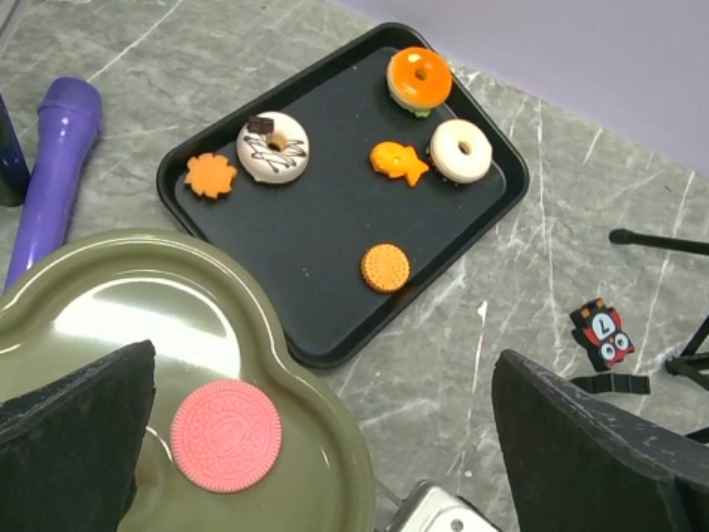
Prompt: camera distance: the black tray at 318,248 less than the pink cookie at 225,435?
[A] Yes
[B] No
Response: B

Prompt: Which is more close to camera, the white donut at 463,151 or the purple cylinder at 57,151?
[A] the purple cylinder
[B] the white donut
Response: A

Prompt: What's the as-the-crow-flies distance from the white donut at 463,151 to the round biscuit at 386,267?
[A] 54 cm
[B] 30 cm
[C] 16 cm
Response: C

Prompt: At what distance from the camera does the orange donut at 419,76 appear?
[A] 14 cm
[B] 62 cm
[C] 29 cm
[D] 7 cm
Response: B

